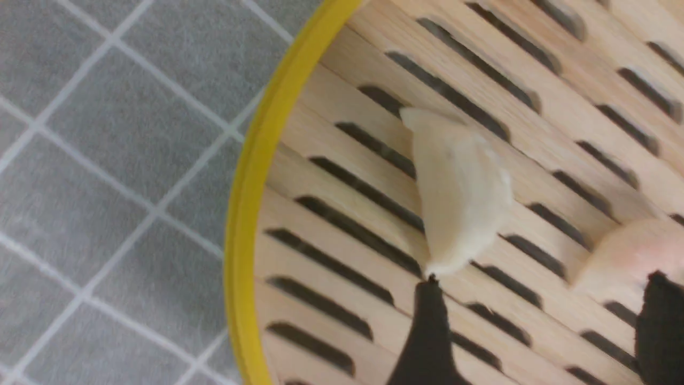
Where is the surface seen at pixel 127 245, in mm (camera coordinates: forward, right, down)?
(172, -79, 15)

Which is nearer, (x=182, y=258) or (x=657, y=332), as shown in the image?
(x=657, y=332)

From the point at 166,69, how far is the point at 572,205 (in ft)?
0.489

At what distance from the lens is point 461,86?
164 mm

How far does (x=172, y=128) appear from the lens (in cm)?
16.8

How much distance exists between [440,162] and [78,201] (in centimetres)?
12.3

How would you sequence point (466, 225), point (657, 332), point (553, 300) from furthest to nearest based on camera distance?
1. point (553, 300)
2. point (466, 225)
3. point (657, 332)

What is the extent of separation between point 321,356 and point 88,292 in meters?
0.085

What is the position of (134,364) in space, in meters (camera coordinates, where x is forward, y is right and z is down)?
(0.178, -0.080, 0.060)

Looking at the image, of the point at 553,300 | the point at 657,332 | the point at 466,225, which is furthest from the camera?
the point at 553,300

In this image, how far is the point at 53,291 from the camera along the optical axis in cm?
17.0

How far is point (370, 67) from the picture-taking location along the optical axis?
0.158 meters

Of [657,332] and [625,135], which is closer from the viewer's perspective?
[657,332]

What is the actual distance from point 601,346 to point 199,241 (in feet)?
0.505

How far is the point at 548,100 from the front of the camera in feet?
0.553

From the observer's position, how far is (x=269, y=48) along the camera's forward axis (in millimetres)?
168

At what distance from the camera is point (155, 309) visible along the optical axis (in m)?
0.177

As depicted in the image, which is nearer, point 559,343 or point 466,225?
point 466,225

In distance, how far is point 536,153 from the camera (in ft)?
0.557

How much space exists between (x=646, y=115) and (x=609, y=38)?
3.1 cm

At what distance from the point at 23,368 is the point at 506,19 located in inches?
8.15

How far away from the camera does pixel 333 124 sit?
0.157 m

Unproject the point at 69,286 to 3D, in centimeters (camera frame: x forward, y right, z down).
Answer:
(17.0, -9.9, 3.0)
